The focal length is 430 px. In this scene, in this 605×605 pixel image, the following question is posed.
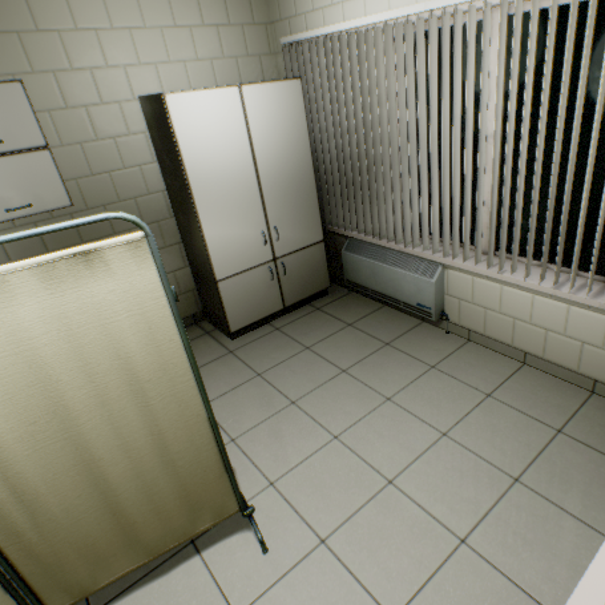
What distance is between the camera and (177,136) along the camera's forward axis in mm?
3269

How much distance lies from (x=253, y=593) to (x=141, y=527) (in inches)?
24.0

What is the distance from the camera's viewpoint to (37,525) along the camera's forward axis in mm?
1822

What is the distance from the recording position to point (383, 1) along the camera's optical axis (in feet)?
9.69

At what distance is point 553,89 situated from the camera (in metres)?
2.40

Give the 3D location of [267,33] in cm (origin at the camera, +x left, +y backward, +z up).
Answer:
(31, -409, 255)

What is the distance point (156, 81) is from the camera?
12.1ft

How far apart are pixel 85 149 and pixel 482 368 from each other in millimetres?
3558

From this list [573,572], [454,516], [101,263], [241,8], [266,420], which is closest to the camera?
[101,263]

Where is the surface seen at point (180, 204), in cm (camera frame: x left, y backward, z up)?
(102, -376, 84)

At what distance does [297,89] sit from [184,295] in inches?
87.5

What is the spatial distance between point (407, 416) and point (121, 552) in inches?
69.7

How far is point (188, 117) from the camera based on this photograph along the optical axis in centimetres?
327

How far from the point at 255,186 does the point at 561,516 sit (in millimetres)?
3197

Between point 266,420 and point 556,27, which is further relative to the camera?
point 266,420

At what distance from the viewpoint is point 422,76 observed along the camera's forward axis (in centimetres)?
284

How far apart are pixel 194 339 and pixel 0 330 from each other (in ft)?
9.06

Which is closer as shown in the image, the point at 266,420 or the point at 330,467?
the point at 330,467

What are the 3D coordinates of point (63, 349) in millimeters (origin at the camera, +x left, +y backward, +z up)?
(843, -1632, -166)

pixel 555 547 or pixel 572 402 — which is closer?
pixel 555 547

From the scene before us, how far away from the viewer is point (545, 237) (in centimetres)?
251

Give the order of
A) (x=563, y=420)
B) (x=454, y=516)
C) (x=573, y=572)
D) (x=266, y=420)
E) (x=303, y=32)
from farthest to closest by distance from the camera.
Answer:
(x=303, y=32) > (x=266, y=420) > (x=563, y=420) > (x=454, y=516) > (x=573, y=572)

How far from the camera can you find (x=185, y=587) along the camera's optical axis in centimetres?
216
